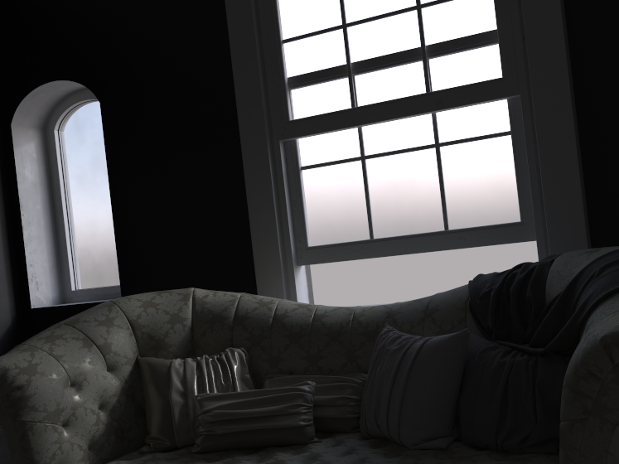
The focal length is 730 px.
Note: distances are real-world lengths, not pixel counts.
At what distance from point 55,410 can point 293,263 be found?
1558mm

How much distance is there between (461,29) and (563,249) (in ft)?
4.02

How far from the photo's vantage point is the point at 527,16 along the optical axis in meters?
3.51

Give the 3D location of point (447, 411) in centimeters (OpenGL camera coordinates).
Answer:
(53, -69, -278)

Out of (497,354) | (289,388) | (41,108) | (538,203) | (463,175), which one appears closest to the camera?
(497,354)

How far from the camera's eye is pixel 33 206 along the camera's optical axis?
541 cm

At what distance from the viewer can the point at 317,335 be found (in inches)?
137

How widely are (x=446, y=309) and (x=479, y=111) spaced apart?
1.13 meters

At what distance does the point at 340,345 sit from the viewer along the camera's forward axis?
340cm

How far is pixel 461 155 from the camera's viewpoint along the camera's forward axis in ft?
12.4

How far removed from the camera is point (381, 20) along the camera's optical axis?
3.92 metres

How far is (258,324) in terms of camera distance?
3619 millimetres

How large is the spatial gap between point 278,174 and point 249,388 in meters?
1.31

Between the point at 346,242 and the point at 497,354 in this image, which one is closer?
the point at 497,354

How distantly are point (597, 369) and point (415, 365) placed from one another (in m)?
0.99

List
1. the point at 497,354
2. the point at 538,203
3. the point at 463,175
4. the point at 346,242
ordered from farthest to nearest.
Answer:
the point at 346,242, the point at 463,175, the point at 538,203, the point at 497,354

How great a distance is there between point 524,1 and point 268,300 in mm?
1932

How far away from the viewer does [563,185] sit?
136 inches

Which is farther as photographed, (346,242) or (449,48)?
(346,242)

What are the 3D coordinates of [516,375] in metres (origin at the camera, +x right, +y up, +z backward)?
(0.76, -0.53, -2.64)

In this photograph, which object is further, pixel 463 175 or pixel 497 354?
pixel 463 175

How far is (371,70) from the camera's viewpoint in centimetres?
395

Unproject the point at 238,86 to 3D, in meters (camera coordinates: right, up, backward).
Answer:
(-0.41, 0.84, -4.28)
